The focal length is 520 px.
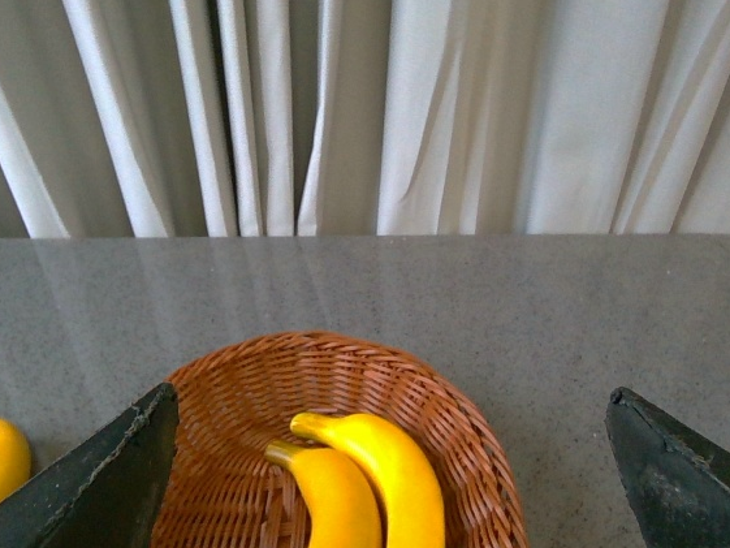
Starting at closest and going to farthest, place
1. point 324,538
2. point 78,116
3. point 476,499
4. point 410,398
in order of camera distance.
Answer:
1. point 324,538
2. point 476,499
3. point 410,398
4. point 78,116

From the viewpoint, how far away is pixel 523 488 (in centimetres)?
34.8

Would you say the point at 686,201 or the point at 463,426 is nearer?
the point at 463,426

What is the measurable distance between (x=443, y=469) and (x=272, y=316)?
250 mm

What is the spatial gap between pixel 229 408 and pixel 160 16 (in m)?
0.424

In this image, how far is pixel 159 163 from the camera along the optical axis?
24.37 inches

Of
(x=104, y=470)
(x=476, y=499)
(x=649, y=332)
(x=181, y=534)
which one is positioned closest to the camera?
(x=104, y=470)

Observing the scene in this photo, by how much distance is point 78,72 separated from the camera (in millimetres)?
570

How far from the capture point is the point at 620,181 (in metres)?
0.601

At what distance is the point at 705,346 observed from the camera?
0.472 m

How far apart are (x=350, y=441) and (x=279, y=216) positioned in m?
0.371

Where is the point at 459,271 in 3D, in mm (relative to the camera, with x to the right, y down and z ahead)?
(105, -3, 580)

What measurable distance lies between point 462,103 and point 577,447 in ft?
1.152

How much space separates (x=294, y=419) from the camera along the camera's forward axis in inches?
13.86

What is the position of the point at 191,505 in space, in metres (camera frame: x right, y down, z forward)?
(-0.110, 0.147, 0.321)

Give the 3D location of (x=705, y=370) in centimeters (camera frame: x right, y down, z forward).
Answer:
(29.2, 8.3, 44.7)

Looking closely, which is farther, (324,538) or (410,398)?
(410,398)

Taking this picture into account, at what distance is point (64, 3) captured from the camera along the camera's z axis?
0.504 m

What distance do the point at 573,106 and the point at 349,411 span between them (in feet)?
1.340

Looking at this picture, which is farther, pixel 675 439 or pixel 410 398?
pixel 410 398

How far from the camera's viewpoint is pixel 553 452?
373mm

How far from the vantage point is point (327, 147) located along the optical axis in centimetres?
58.4

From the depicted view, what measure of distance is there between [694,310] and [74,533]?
583mm
